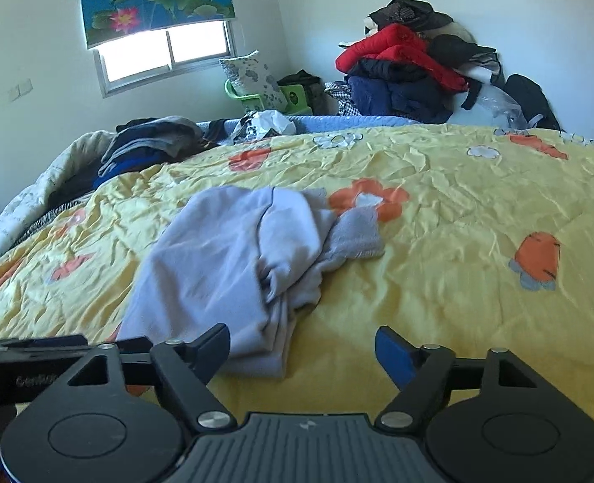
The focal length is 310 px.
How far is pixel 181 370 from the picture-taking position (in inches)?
2.95

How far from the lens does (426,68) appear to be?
4.097 ft

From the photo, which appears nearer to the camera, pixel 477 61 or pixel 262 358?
pixel 262 358

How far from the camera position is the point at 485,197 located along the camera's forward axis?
325mm

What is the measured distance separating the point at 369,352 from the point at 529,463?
0.518ft

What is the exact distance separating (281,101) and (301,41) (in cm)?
79.7

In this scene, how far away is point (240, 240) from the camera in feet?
0.95

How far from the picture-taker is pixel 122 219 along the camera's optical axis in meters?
0.47

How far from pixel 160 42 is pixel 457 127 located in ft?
7.19

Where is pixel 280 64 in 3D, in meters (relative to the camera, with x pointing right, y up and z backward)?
(-0.163, 1.642, -2.541)

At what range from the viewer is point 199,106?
214.3cm

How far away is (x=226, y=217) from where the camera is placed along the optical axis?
349 mm

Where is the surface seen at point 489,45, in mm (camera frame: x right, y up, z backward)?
(1176, 1243, -1371)

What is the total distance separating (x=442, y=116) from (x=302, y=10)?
5.747ft

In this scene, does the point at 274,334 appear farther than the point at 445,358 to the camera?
Yes

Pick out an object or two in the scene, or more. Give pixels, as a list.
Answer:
- window (167, 52)

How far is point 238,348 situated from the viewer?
7.49 inches

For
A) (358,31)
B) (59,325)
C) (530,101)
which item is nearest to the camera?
(59,325)
